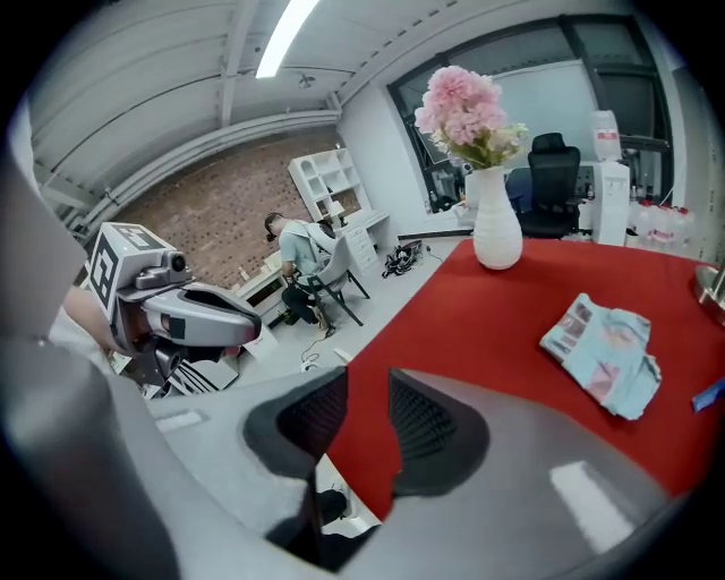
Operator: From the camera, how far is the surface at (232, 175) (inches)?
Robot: 67.1 in
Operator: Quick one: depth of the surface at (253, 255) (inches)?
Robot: 81.8 in
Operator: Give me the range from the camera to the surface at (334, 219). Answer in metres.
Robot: 2.378 m
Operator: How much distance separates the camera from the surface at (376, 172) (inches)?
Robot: 101.5 in
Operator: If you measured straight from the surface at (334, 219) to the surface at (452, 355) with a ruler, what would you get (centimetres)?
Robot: 247.9 cm
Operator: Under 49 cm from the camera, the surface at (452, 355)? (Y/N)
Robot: Y
